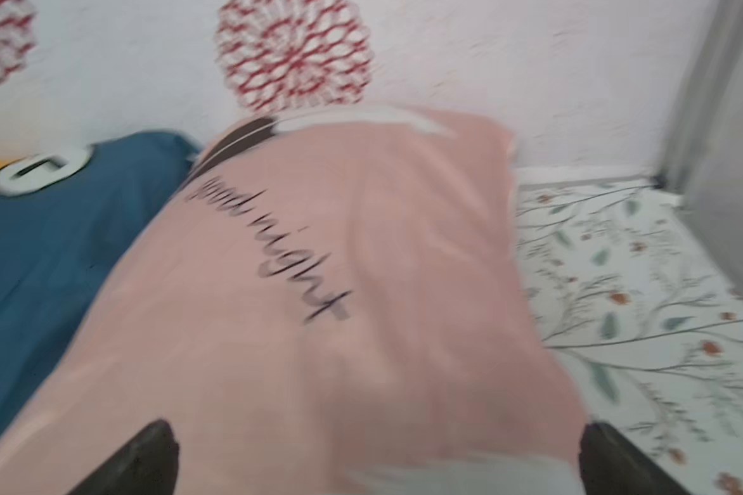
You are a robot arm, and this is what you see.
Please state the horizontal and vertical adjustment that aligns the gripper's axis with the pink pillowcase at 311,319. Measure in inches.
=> left by 1.5 inches and down by 2.6 inches
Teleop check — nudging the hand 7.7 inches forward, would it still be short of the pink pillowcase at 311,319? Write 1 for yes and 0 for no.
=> 0
